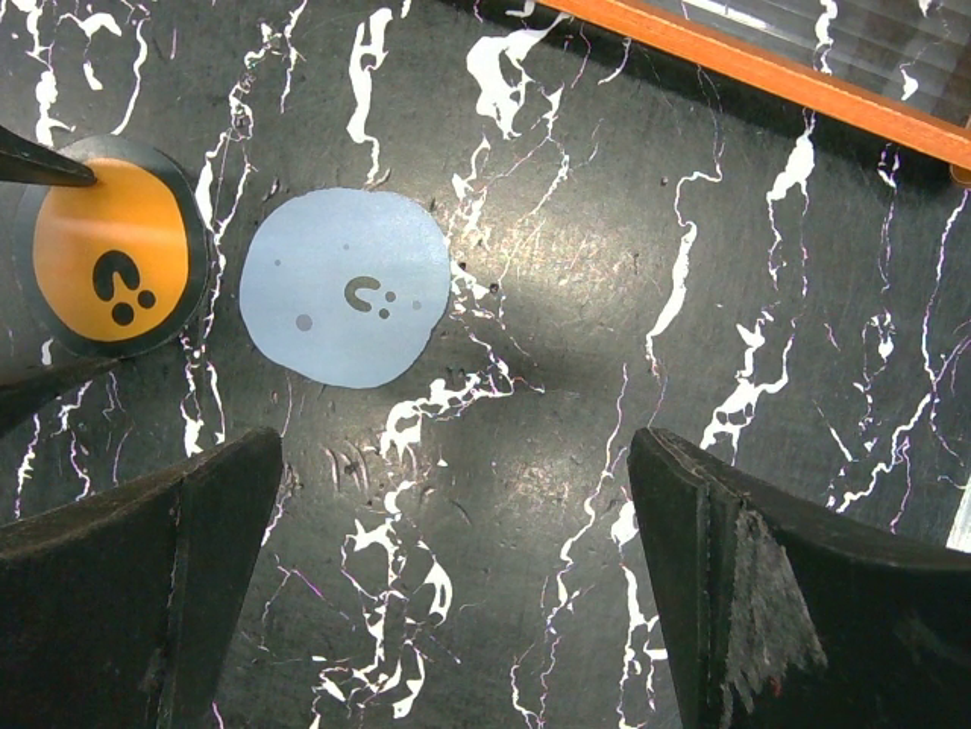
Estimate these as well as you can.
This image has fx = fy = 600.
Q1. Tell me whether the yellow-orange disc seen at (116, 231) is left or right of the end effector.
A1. Left.

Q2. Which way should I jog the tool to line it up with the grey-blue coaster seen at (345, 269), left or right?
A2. Left.

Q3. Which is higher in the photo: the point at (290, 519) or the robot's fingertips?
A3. The robot's fingertips.

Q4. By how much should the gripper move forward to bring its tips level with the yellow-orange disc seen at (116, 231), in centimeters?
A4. Roughly 12.1 cm.

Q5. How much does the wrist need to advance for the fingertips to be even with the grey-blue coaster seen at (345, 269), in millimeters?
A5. Roughly 108 mm.

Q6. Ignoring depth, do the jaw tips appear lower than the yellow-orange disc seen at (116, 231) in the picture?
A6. Yes.

